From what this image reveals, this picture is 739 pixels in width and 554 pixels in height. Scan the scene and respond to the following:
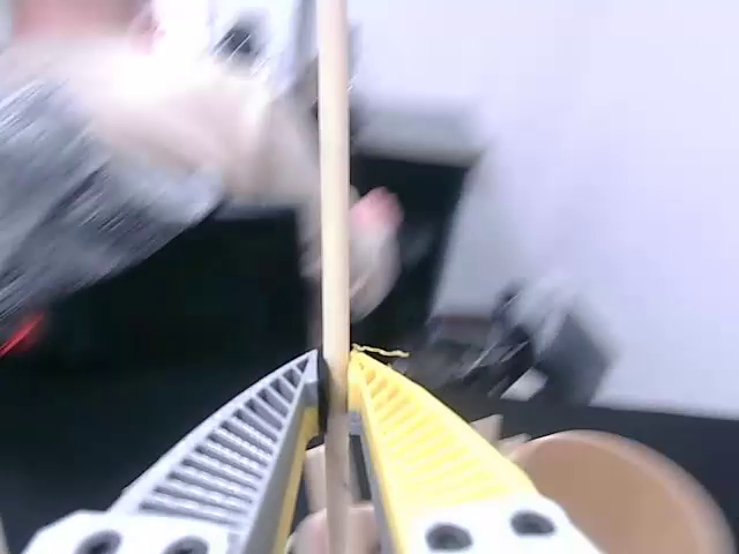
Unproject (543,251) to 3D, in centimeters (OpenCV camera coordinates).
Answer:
(57.3, -6.1, 161.8)

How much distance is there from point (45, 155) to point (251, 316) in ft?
0.814

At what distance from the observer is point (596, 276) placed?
4.342ft

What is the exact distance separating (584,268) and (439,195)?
0.459 meters

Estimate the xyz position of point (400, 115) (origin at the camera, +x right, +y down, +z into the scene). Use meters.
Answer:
(0.136, -0.487, 1.655)

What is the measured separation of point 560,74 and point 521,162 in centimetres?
25.6

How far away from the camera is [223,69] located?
0.524m

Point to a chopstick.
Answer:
(333, 173)

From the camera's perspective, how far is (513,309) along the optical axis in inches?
69.31

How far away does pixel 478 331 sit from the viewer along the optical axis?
1863mm

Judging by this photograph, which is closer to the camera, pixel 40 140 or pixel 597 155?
pixel 40 140

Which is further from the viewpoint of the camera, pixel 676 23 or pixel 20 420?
pixel 676 23

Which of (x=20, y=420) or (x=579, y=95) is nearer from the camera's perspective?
(x=20, y=420)

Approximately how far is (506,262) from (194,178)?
54.61 inches

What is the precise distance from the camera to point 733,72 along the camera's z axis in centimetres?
91.7

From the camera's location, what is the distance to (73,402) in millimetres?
454

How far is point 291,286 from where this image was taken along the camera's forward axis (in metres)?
0.545

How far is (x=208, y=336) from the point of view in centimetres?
53.3
